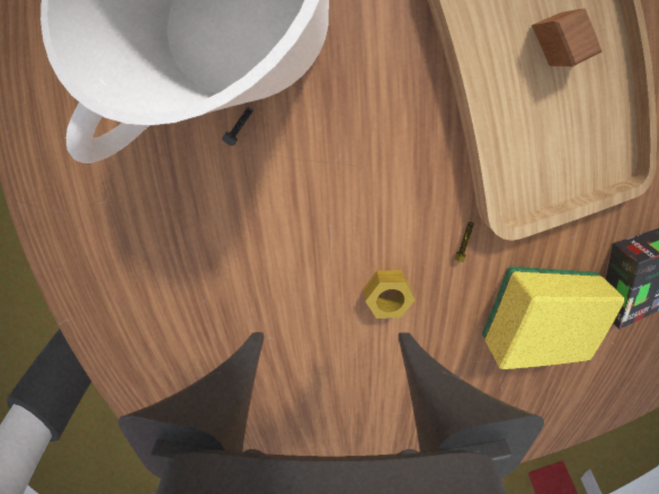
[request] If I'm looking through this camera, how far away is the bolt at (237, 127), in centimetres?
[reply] 15.7
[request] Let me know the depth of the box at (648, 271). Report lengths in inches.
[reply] 6.7
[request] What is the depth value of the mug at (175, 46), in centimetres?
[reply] 13.8
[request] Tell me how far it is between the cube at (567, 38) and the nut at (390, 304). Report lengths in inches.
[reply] 7.1
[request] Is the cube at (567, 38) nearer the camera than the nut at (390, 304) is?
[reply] Yes
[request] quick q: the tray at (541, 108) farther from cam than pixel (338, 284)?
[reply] No
